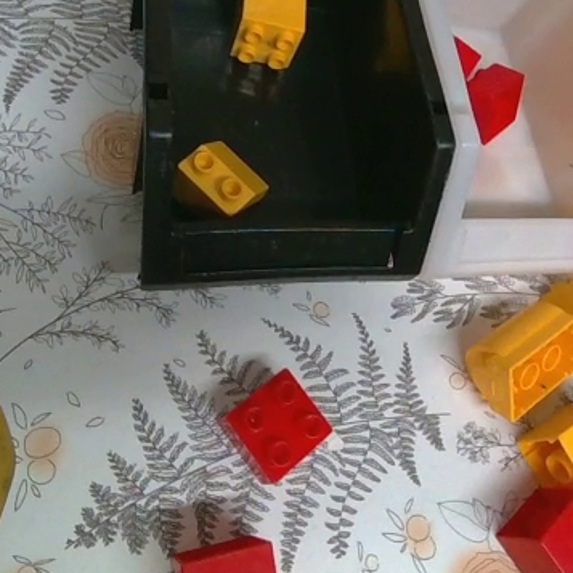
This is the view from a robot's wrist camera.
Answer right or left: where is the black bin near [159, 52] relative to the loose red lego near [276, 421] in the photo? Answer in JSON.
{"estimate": "left"}
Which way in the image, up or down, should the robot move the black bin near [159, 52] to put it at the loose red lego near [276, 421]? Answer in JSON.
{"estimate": "down"}
